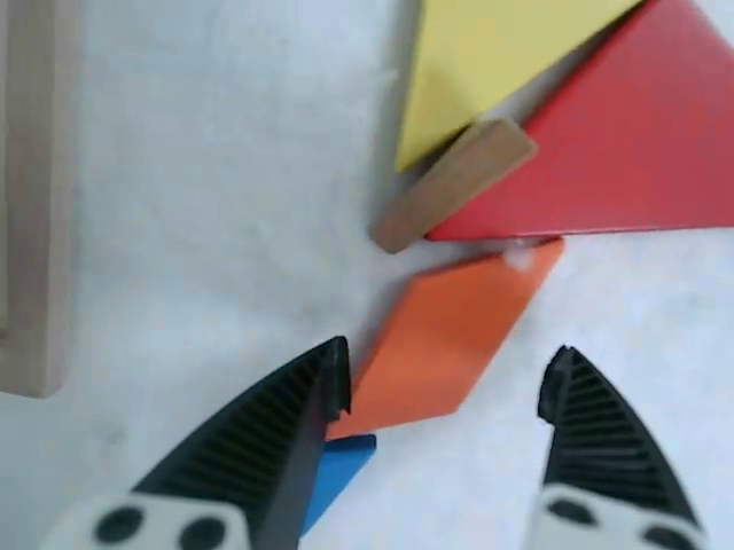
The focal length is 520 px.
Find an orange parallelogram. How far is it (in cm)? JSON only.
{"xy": [447, 337], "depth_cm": 12.8}
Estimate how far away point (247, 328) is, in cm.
13.5
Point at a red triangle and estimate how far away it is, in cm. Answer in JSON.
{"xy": [596, 160], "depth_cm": 11.1}
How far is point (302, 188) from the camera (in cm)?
12.3
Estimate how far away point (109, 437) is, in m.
0.148
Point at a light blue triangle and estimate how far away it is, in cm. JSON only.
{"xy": [334, 470], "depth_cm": 13.9}
